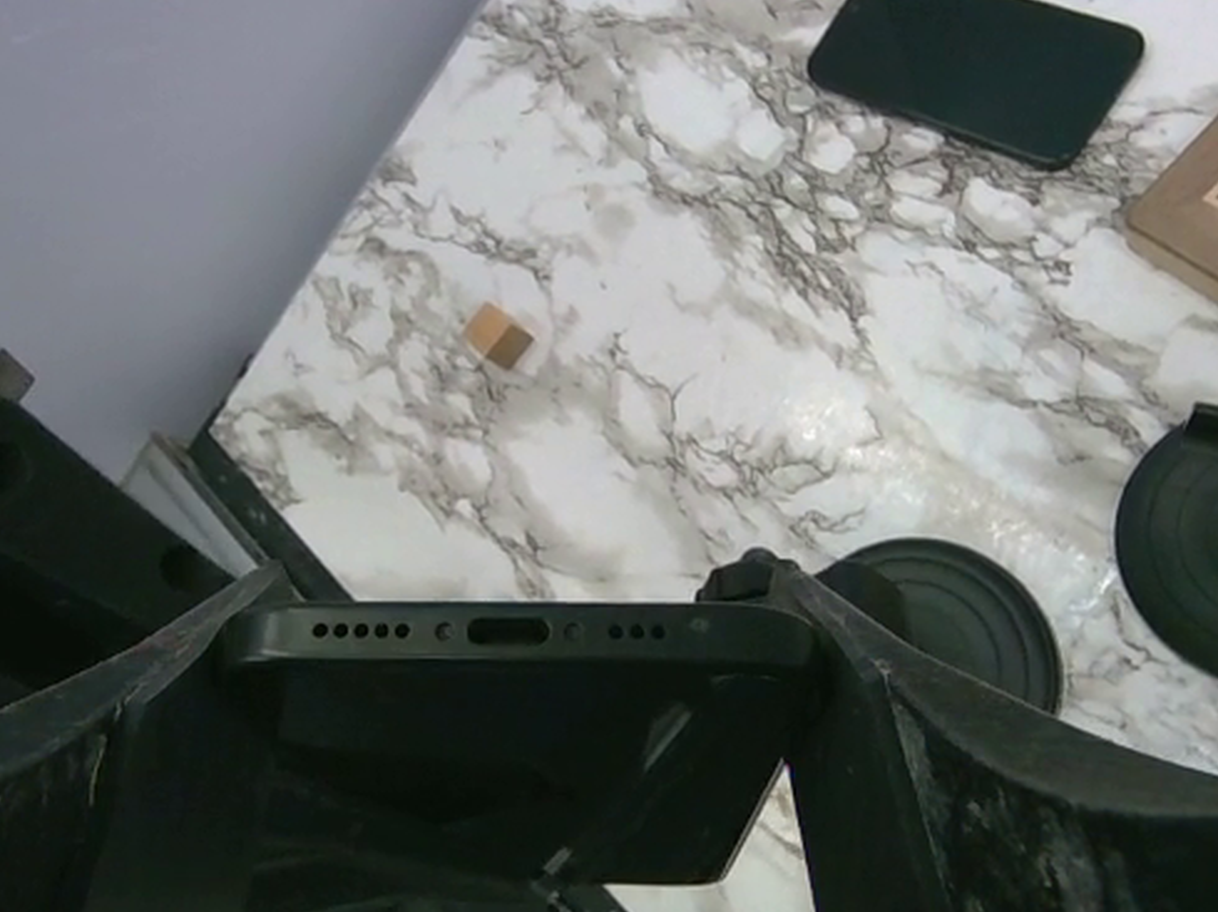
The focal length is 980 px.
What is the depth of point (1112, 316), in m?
0.413
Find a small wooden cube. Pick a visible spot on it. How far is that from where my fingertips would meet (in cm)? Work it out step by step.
Where the fingertips would meet: pixel (533, 594), depth ≈ 14.9 cm
Small wooden cube: pixel (493, 334), depth ≈ 55.3 cm
Forward = object depth - fingertip depth = 55.3 - 14.9 = 40.4 cm
Right of the fingertips ≈ -3.9 cm
Down from the fingertips ≈ -9.4 cm
Straight-line distance = √(forward² + right² + down²) = √(40.4² + (-3.9)² + (-9.4)²) = 41.7 cm
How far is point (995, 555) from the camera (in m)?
0.414
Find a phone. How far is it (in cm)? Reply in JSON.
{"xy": [1017, 75], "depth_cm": 45.2}
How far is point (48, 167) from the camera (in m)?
0.576
